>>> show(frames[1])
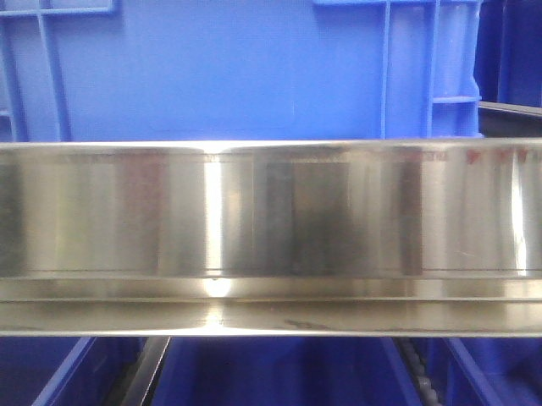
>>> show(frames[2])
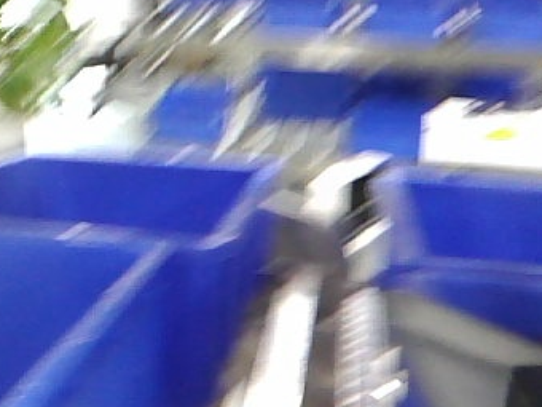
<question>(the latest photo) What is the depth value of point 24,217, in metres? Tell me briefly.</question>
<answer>It's roughly 0.954 m from the lens.</answer>
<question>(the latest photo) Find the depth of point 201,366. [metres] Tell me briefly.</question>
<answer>Point 201,366 sits about 0.670 m away.</answer>
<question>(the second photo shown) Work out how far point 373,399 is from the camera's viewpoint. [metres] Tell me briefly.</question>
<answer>It's roughly 0.696 m from the lens.</answer>
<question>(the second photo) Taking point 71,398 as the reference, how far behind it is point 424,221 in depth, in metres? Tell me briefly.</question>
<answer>That's about 0.557 m.</answer>
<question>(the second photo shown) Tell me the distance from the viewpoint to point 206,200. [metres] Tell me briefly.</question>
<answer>Somewhere near 0.978 m.</answer>
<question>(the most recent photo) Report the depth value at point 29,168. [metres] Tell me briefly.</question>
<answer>Looks like 0.963 m.</answer>
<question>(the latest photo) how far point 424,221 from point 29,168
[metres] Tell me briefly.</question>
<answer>I'd say 0.495 m.</answer>
